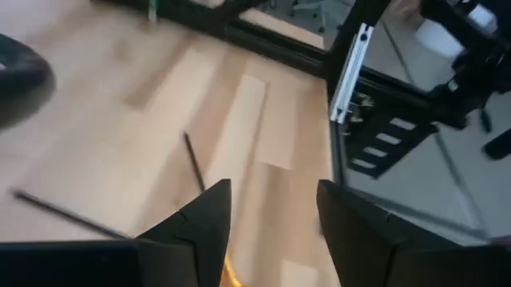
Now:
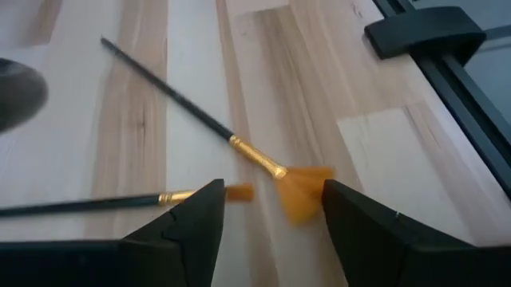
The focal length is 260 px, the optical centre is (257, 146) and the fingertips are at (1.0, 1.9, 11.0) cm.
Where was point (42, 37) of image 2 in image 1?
[140, 105]
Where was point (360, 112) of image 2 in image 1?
[297, 260]
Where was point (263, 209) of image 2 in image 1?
out of view
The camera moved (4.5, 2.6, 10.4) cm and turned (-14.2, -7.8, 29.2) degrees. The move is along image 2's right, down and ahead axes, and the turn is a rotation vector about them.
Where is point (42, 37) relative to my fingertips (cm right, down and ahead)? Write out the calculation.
In image 1: (140, 105)
Lens distortion: small
Without the rotation = (140, 105) rotated by (14.2, 7.8, -29.2) degrees = (154, 97)
Shift in x = 154 - 42 = 112 px
Pixels from centre = 154 - 257 = -103 px
Depth = (focal length · move right - pixels from centre · move ahead) / shift = (260 · 4.5 - (-103) · 10.4) / 112 = (1170 - (-1071.2)) / 112 = 2241.2 / 112 = 20.0 cm
Right of the camera ≈ -16.8 cm
Down from the camera ≈ -8.5 cm
Offset = (right, down, depth) - fingertips = (-16.8, -8.5, 20.0) - (1.0, 1.9, 11.0) = (-17.8, -10.4, 9.0) cm
If I closed now, would that point be between the fingertips? no
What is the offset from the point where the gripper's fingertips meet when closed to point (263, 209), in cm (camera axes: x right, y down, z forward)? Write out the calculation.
In image 1: out of view, so can't triangulate
Estimated depth ≈ 11.2 cm
Right of the camera = (x - centre x) · depth / focal length = (263 - 257) · 11.2 / 260 = 0.3 cm
Down from the camera = (y - centre y) · depth / focal length = (209 - 146) · 11.2 / 260 = 2.7 cm
Offset = (right, down, depth) - fingertips = (0.3, 2.7, 11.2) - (1.0, 1.9, 11.0) = (-0.7, 0.8, 0.2) cm
If I closed now, would that point be between the fingertips? yes
